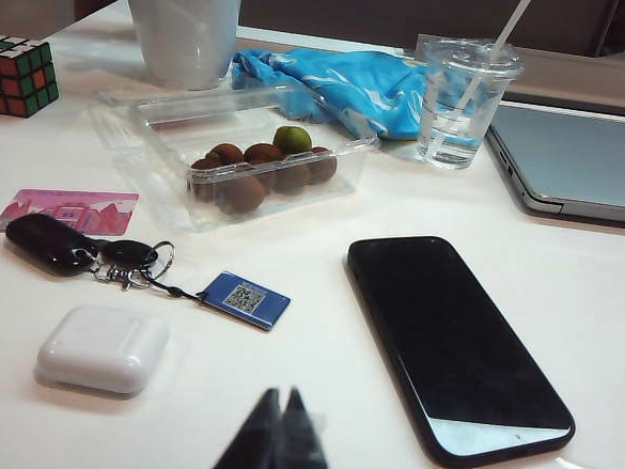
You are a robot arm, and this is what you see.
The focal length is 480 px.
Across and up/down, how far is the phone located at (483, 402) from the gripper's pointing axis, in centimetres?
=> You'd move 8.8 cm right and 12.8 cm down.
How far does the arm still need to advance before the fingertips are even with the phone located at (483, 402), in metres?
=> Around 0.110 m forward.
